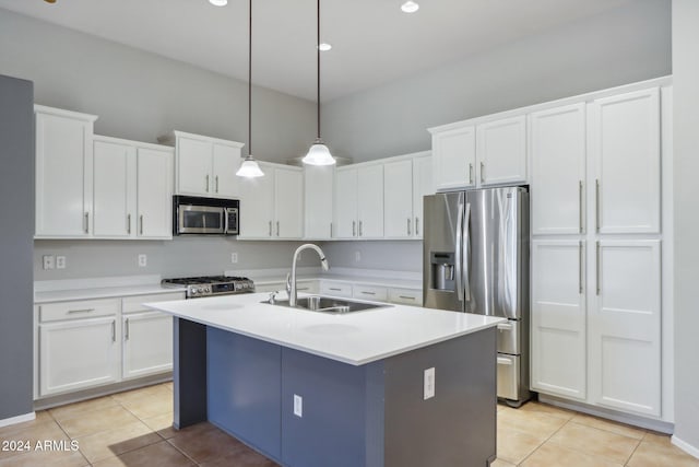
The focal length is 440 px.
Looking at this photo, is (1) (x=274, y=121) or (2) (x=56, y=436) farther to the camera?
(1) (x=274, y=121)

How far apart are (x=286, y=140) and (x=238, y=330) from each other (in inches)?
152

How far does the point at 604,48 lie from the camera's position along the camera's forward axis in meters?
3.60

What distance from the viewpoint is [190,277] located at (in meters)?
4.59

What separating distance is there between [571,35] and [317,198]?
3.03 meters

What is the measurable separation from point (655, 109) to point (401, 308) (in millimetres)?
2097

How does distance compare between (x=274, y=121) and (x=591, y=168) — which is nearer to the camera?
(x=591, y=168)

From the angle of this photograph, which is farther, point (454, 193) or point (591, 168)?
point (454, 193)

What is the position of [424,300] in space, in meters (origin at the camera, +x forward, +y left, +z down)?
(3.88, -0.65, 0.58)

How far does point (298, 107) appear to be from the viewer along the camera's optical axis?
573cm

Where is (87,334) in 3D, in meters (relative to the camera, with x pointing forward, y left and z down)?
(3.45, 2.04, 0.78)

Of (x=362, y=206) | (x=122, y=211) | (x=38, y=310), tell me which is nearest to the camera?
(x=38, y=310)

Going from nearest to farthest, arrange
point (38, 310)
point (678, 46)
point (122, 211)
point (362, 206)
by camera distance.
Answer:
1. point (678, 46)
2. point (38, 310)
3. point (122, 211)
4. point (362, 206)

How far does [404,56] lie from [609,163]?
225 cm

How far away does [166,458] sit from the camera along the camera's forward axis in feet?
8.55

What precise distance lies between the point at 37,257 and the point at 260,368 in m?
2.41

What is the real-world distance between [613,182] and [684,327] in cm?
101

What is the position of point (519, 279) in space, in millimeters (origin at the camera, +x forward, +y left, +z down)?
(3332, -1278, 345)

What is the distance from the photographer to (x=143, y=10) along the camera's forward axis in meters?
3.51

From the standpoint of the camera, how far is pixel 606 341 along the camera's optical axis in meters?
3.08

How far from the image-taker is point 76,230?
3.59 m

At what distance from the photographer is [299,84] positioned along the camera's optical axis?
5.25 metres

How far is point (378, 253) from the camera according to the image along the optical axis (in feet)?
17.1
